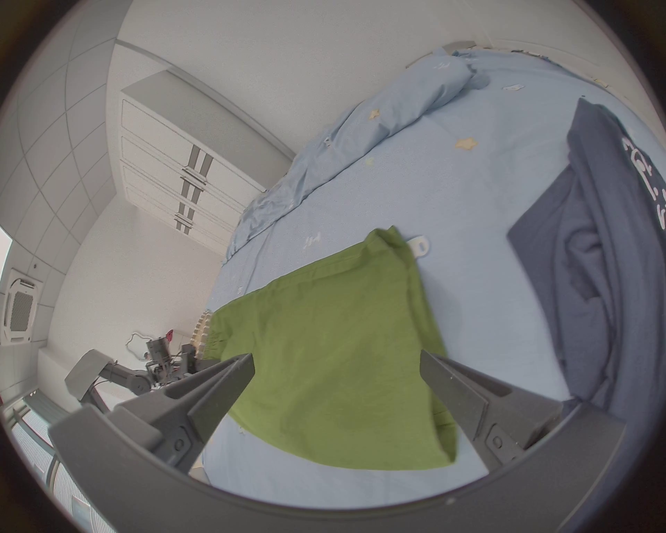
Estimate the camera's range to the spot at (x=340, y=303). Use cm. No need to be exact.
23 cm
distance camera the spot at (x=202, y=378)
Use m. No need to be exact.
0.06 m
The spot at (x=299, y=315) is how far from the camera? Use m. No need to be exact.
0.27 m
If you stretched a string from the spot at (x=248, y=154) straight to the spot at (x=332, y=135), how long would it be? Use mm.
1034 mm
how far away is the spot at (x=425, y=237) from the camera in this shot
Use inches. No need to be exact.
8 in
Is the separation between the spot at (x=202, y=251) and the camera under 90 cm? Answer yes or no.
no
